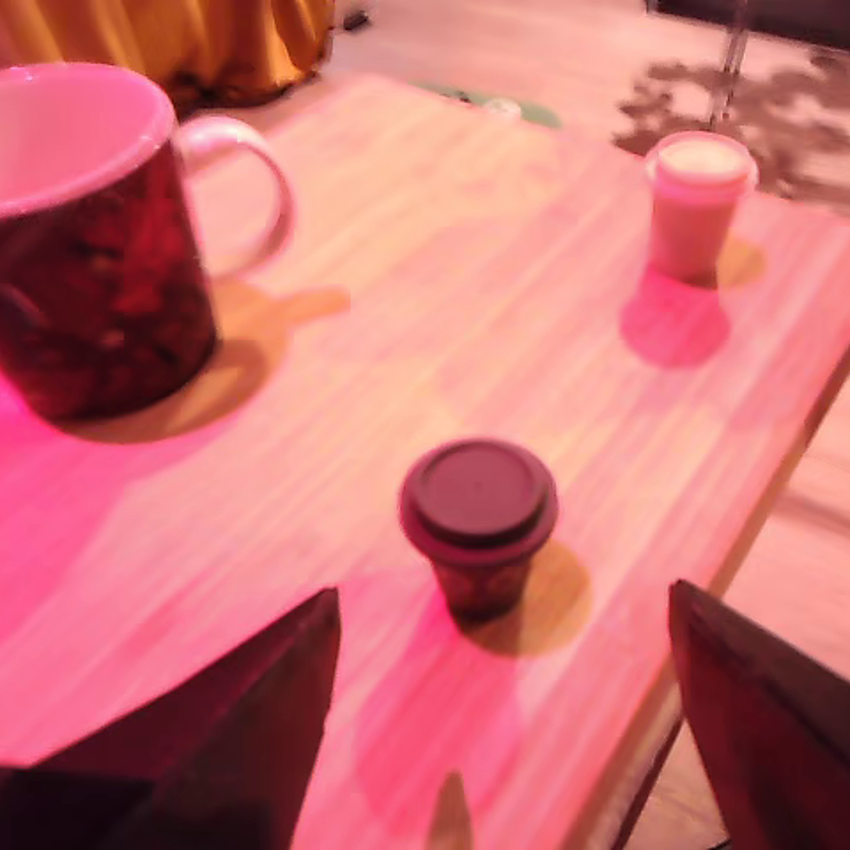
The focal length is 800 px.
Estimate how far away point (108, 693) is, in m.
0.19
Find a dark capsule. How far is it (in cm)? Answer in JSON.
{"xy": [479, 521], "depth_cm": 17.1}
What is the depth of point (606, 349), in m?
0.27
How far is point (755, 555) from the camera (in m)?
1.07
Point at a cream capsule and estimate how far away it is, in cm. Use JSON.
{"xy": [702, 202], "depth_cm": 26.2}
